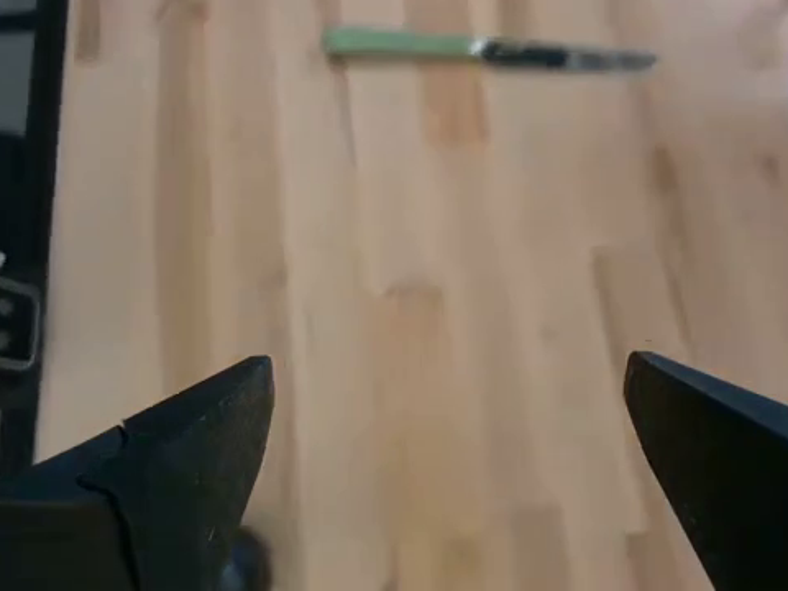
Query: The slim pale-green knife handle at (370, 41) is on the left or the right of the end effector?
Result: left
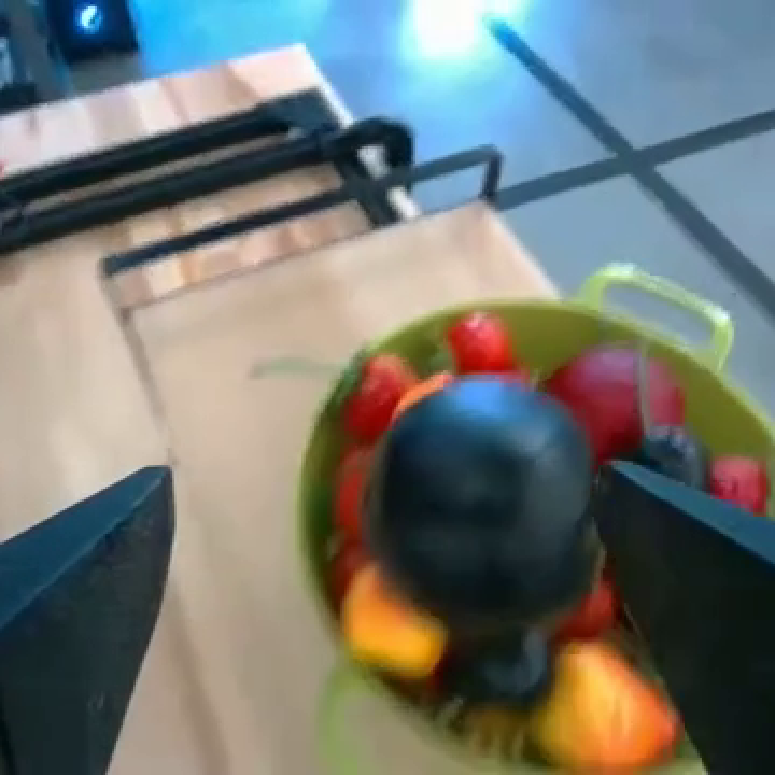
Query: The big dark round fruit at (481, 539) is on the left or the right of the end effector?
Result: right
